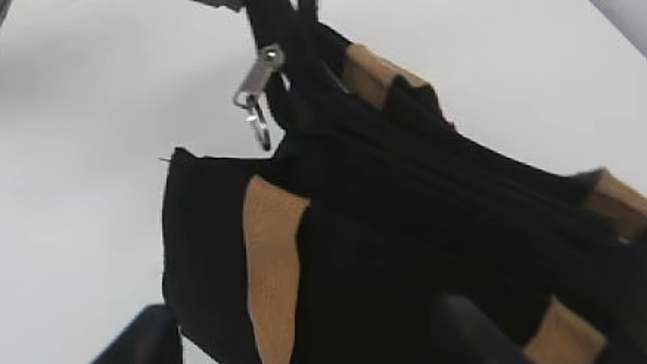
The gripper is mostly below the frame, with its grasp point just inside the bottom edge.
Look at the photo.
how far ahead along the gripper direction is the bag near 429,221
~158 millimetres
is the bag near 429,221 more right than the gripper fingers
yes
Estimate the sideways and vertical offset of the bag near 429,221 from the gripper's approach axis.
52 millimetres to the right / 50 millimetres down
